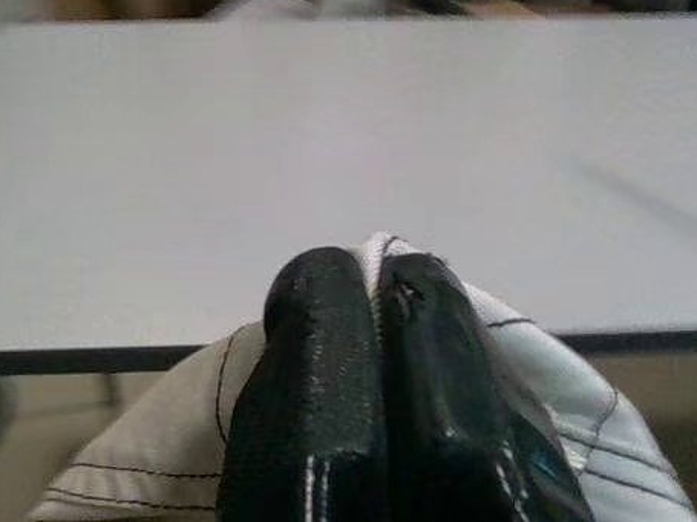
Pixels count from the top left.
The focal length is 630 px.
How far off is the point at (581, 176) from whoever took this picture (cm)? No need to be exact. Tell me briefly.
Relative to the camera, the point at (581, 176) sits at a depth of 42 centimetres.
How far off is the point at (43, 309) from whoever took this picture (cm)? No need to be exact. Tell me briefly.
Relative to the camera, the point at (43, 309) sits at a depth of 29 centimetres.
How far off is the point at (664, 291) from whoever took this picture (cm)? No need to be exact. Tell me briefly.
Relative to the camera, the point at (664, 291) sits at a depth of 31 centimetres.
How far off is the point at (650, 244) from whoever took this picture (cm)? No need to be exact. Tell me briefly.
Relative to the camera, the point at (650, 244) sits at a depth of 35 centimetres.
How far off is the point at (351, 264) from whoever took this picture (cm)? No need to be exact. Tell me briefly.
Relative to the camera, the point at (351, 264) sits at a depth of 9 centimetres.
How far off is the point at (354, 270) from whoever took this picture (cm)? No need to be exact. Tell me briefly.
Relative to the camera, the point at (354, 270) sits at a depth of 9 centimetres.
